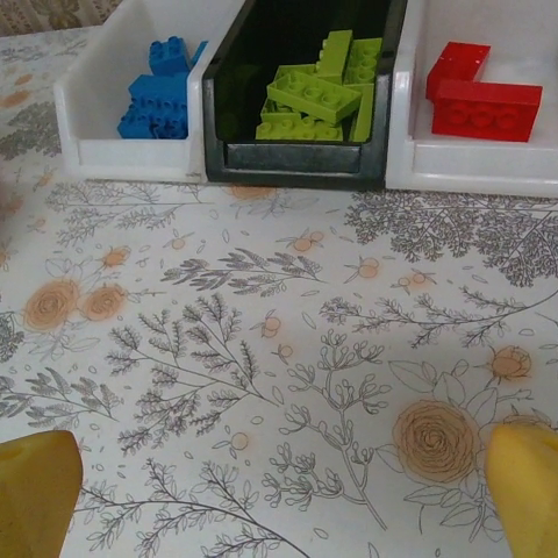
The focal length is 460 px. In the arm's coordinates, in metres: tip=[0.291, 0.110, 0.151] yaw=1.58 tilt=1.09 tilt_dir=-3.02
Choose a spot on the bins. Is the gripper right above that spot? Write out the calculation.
Bins: pixel (298, 163)
Going straight down, the gripper lands at: (346, 538)
Error right in the picture: about -0.005 m
Error up in the picture: about 0.203 m
Picture right, in the arm's axes = (cos(yaw), sin(yaw)) = (cos(1.58), sin(1.58)) = (-0.009, 1.000)
Picture up, in the arm's axes = (-sin(yaw), cos(yaw)) = (-1.000, -0.009)
Move = error right * picture right + error up * picture up = -0.005 * (-0.009, 1.000) + 0.203 * (-1.000, -0.009) = (-0.203, -0.007) m
Target = tip + move = (0.291, 0.110) + (-0.203, -0.007) = (0.088, 0.103) m
Distance to move = sqrt((-0.203)^2 + (-0.007)^2) = 0.203 m
Lined up (within 0.02 m)? 0.203 >= 0.02, so no
